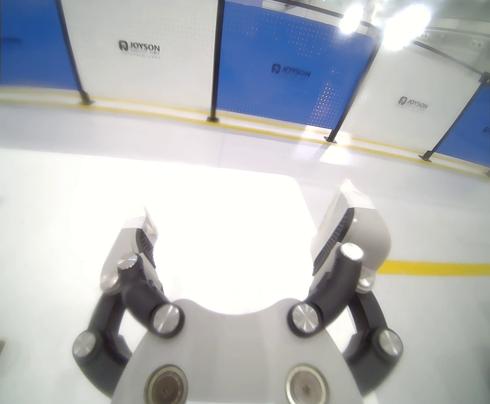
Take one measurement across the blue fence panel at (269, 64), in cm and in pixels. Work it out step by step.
Actual size: about 138.5 cm
Edge pixels: (220, 54), (356, 84)
Apparent size = sqrt((356 - 220)^2 + (84 - 54)^2) = 139 px
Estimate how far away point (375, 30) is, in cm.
150.3
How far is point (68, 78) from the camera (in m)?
1.746
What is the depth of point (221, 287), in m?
0.260
